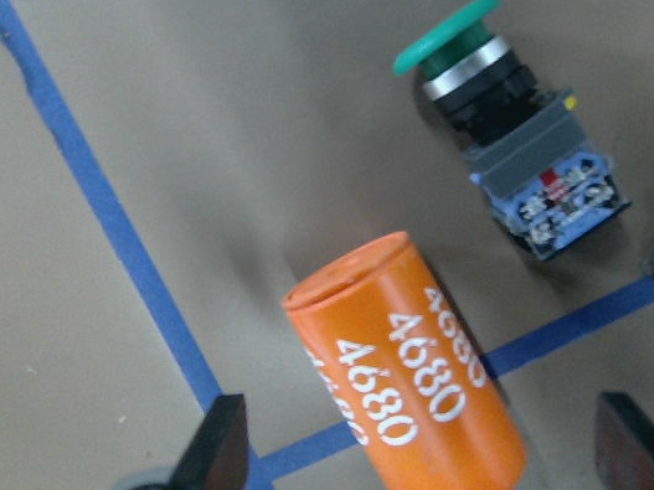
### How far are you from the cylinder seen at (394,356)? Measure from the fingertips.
I estimate 0.6 inches.

